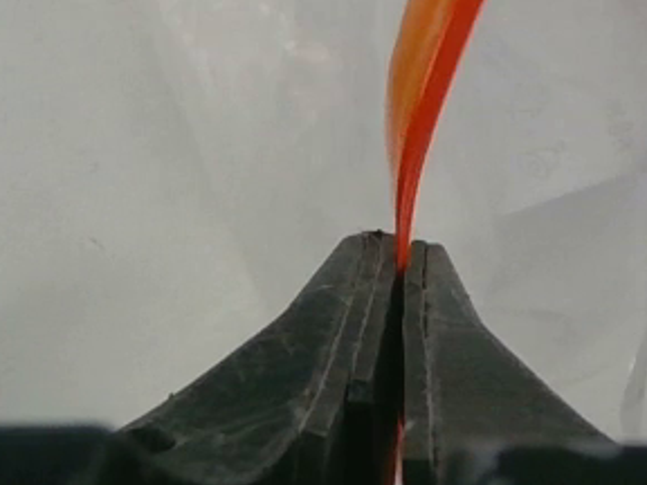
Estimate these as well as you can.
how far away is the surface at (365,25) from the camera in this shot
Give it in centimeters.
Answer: 42.0 centimeters
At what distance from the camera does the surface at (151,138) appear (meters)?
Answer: 0.368 meters
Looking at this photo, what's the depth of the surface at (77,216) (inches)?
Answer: 13.9 inches
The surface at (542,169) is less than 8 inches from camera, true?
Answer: No
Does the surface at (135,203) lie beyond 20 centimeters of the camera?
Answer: Yes
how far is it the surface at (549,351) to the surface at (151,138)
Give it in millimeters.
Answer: 225 millimeters
